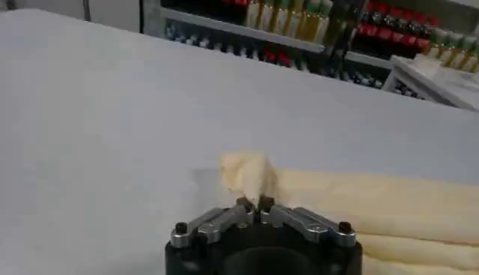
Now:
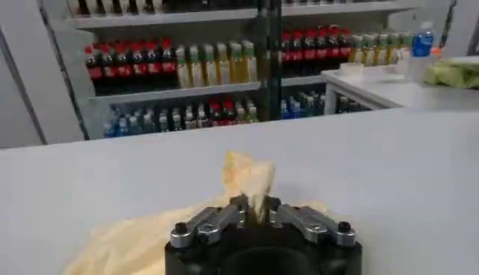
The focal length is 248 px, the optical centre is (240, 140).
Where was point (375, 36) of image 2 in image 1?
[460, 37]
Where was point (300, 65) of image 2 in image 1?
[372, 42]
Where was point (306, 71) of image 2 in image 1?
[376, 50]
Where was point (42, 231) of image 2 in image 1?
[160, 102]
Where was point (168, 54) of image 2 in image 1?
out of view
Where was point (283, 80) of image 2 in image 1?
[348, 52]
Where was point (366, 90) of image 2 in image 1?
[440, 87]
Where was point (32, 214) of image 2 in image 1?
[146, 87]
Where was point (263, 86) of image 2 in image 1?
[325, 52]
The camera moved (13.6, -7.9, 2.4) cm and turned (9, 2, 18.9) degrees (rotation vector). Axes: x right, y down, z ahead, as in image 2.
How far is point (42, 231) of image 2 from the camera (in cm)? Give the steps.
Same point in image 1: (160, 102)
Lens distortion: small
With the camera's turn undone = (160, 102) rotated by (-9, -2, -18.9) degrees = (149, 170)
Shift in x = 149 - 42 = 107 px
Pixels from centre = 149 - 240 = -91 px
Depth = (focal length * move right - pixels from centre * move ahead) / shift = (248 * 13.6 - (-91) * 2.4) / 107 = (3372.8 - (-218.4)) / 107 = 3591.2 / 107 = 33.6 cm
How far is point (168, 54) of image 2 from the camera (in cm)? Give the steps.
Same point in image 1: out of view, so can't triangulate
Depth by eye ~ 125.2 cm
